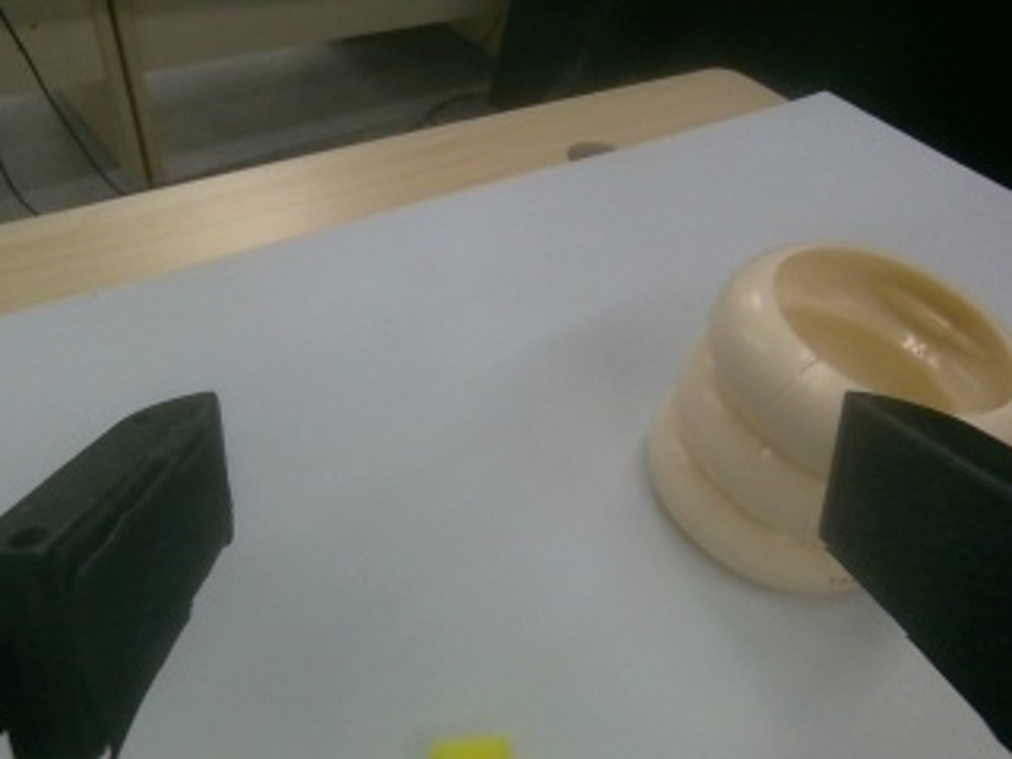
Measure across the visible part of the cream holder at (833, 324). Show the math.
Physical size ≈ 12.7 cm
Edges: (681, 526), (955, 292)
Size in the image = √((955 - 681)² + (526 - 292)²) = 360 px
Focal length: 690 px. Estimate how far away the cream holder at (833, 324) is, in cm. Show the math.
Distance from the camera = focal length × physical size / size in the image = 690 × 12.7 / 360 = 24.3 cm
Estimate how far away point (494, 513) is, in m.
0.266
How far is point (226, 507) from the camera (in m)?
0.090
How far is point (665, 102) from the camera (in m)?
0.585
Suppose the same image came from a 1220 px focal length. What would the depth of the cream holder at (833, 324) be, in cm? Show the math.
Distance from the camera = focal length × physical size / size in the image = 1220 × 12.7 / 360 = 43.0 cm
